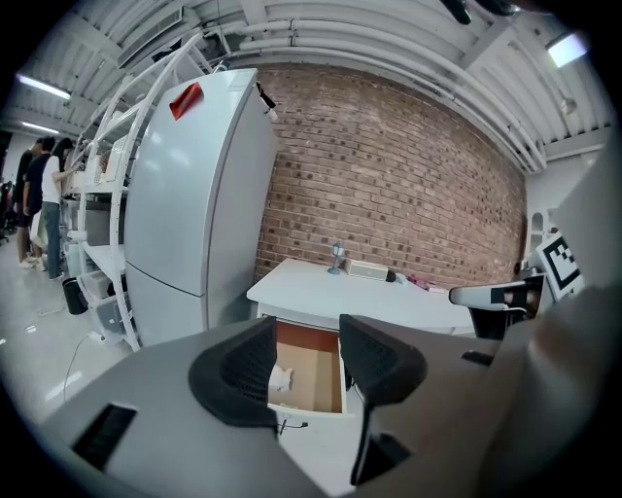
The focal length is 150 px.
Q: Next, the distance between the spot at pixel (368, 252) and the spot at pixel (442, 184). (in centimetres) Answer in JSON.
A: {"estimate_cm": 88.5}
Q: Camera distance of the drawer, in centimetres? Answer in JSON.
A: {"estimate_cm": 39.9}
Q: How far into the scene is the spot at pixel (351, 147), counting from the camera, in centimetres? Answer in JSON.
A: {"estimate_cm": 91.7}
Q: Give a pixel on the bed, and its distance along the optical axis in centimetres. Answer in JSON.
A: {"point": null, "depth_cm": null}
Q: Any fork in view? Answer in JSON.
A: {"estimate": false}
